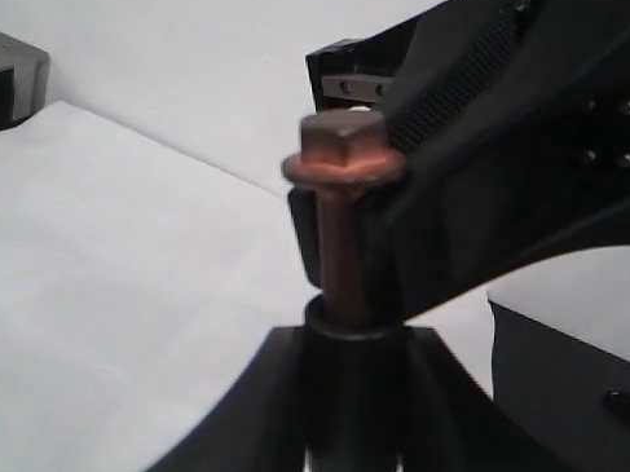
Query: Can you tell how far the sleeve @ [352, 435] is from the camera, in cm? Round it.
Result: Estimated at 10 centimeters.
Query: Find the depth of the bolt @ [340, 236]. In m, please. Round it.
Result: Looks like 0.10 meters.
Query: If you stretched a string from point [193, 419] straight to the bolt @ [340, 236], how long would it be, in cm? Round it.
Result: I'd say 42 centimeters.
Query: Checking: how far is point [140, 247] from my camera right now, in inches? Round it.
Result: It's about 25 inches away.
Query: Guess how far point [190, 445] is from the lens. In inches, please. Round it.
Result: Maybe 3 inches.
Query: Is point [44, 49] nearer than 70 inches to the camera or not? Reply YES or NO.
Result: YES
